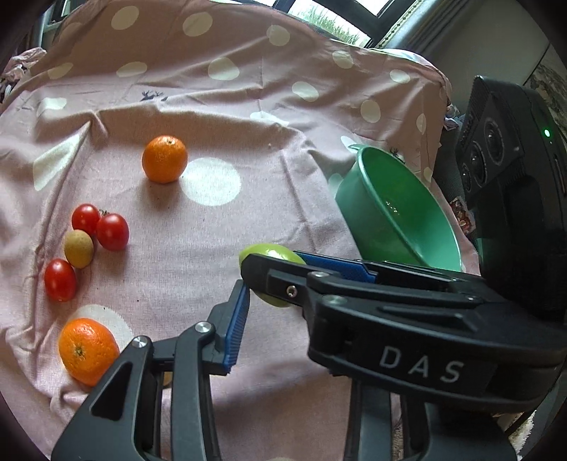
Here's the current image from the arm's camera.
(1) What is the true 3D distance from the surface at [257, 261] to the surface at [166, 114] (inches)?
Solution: 8.5 inches
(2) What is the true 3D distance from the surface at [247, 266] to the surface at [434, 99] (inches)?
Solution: 30.7 inches
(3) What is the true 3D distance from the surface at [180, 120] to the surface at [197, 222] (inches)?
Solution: 5.3 inches
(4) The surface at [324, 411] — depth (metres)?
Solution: 0.120 metres
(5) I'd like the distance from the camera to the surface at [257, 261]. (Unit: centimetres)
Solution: 10.8 centimetres
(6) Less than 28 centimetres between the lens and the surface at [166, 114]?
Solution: yes
